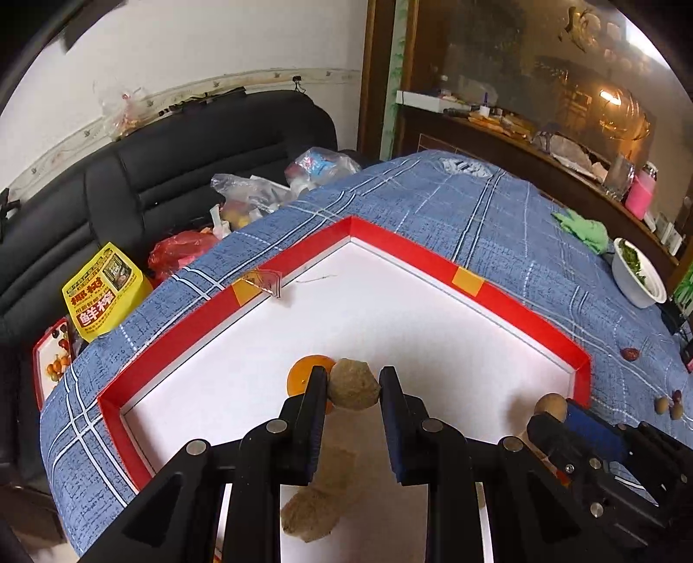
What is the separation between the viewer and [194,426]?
13.0cm

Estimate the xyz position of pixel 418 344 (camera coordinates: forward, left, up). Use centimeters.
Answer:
(18.4, -5.0, -2.6)

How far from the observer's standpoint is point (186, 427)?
12.8 centimetres

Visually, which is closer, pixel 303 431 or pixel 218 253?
pixel 303 431

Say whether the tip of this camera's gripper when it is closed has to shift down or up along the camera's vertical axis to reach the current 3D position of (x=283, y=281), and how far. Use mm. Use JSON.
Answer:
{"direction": "up", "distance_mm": 56}

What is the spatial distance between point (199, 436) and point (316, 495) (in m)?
0.077

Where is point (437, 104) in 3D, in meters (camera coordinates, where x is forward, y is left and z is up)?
(0.691, -0.311, 0.710)

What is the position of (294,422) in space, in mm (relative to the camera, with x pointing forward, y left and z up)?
(83, 18, -38)

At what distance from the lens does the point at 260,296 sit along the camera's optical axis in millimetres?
195

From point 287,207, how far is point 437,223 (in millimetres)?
175

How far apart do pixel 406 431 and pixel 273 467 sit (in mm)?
42

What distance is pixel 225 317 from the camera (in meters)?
0.174

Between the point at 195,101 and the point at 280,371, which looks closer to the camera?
the point at 280,371

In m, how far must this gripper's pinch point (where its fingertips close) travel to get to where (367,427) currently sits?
0.038

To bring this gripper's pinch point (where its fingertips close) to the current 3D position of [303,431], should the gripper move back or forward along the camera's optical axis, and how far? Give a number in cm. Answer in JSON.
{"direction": "back", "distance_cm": 5.3}

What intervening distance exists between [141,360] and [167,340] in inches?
0.90

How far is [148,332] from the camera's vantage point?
0.160m

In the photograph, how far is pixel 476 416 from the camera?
148 millimetres

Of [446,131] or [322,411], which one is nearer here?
[322,411]

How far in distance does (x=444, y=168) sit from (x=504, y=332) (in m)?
0.387

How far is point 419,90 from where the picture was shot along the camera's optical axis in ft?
2.625

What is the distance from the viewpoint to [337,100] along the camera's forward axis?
110.8 centimetres

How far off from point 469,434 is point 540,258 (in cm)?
27.1

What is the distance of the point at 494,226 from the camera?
0.321m

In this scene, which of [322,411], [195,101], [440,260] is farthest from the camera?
[195,101]

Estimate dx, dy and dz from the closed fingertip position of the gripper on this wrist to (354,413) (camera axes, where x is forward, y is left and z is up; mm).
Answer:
(17, -4, -27)

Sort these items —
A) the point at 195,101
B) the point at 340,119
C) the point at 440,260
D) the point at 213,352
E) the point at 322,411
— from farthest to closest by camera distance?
1. the point at 340,119
2. the point at 195,101
3. the point at 440,260
4. the point at 213,352
5. the point at 322,411
